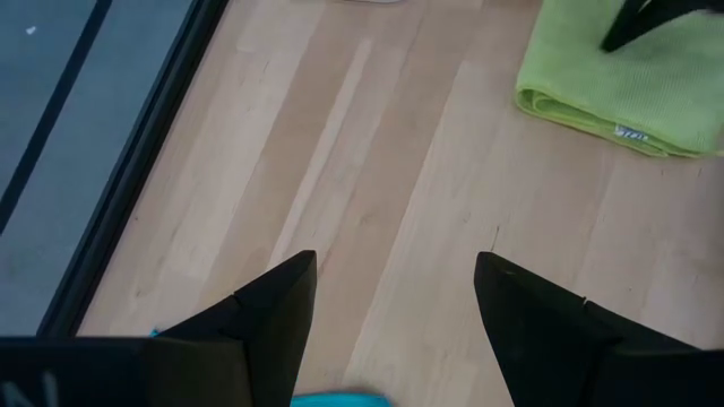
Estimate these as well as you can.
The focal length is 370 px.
Along the optical axis, what's the offset from pixel (622, 237) to pixel (8, 120)?
In this image, pixel (8, 120) is behind pixel (622, 237) by roughly 121.7 centimeters.
Pixel (668, 185) is how far from the camera?
Relative to the camera, pixel (668, 185) sits at a depth of 27.6 centimeters.
I'd like the distance from the camera to pixel (494, 330).
Looking through the camera, pixel (494, 330) is about 9.2 centimeters away.
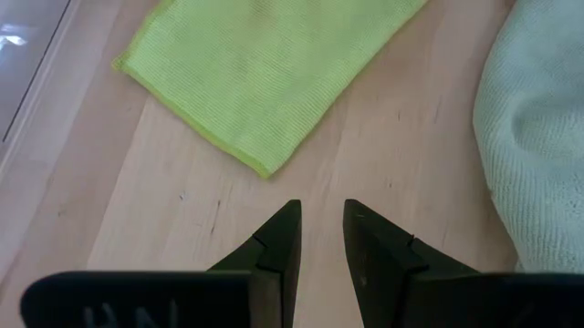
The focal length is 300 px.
Pixel (391, 48) is how far from the camera?
Relative to the camera, pixel (391, 48) sits at a depth of 20.8 centimeters.
I'd like the distance from the camera to pixel (537, 38).
Looking through the camera, pixel (537, 38) is about 19.0 centimeters away.
